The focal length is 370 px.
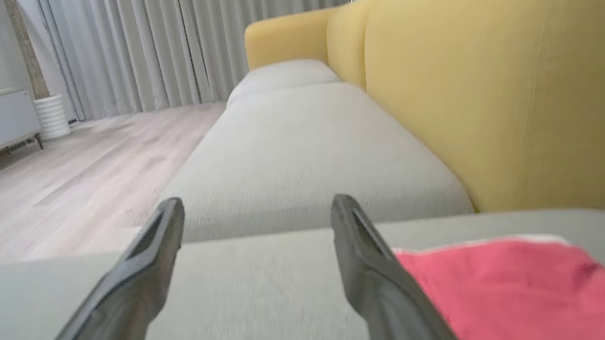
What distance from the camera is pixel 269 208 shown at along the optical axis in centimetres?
60.0

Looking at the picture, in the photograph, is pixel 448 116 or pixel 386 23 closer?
pixel 448 116

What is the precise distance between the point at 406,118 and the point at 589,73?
521 mm

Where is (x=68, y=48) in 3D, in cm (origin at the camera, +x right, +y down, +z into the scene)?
(-231.0, -121.4, 337.8)

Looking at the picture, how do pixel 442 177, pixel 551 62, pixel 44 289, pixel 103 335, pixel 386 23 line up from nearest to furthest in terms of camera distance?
pixel 103 335 < pixel 44 289 < pixel 551 62 < pixel 442 177 < pixel 386 23

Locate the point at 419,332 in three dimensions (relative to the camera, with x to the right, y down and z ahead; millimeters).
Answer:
(20, 29, 66)

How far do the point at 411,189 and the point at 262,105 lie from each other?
29.35 inches

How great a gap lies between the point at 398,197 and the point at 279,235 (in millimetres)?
247

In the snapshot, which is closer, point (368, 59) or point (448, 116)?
point (448, 116)

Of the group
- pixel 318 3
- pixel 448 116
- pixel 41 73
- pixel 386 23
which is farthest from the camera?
pixel 318 3

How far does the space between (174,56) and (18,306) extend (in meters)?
3.488

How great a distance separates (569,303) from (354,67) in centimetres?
150.3

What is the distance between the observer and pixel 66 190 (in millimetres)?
1718

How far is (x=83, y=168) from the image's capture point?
2.055 meters

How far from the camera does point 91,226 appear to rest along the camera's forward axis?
1.319 metres

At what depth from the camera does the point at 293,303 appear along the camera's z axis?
12.47 inches

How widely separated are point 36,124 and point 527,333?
3.218 meters

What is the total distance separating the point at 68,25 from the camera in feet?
10.859

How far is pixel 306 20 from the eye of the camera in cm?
262.4

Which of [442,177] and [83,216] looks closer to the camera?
[442,177]

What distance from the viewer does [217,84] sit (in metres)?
3.564

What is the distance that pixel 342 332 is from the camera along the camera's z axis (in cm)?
28.5

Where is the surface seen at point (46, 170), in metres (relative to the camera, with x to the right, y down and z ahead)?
(-1.588, 0.000, 2.087)
